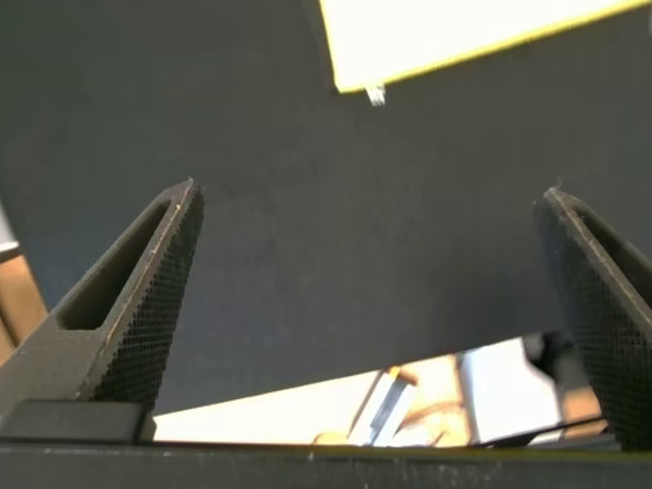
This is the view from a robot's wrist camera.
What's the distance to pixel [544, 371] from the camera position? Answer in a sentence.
Looking through the camera, pixel [544, 371] is about 0.366 metres away.
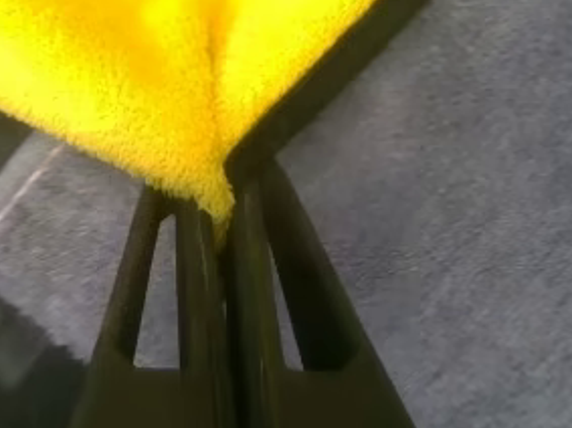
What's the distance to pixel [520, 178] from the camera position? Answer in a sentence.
Looking through the camera, pixel [520, 178] is about 0.155 metres away.
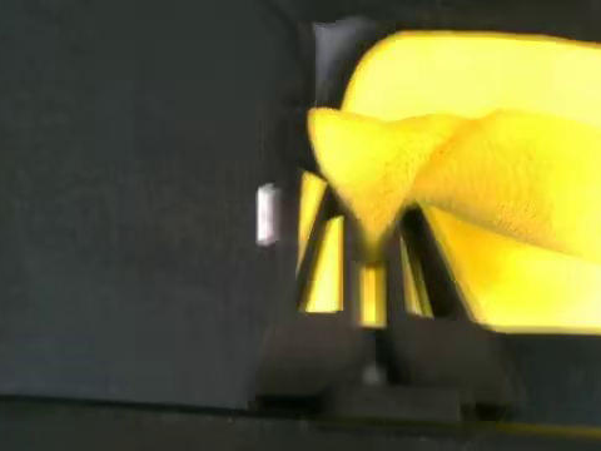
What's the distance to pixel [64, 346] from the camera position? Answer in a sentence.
Looking through the camera, pixel [64, 346] is about 0.203 metres away.
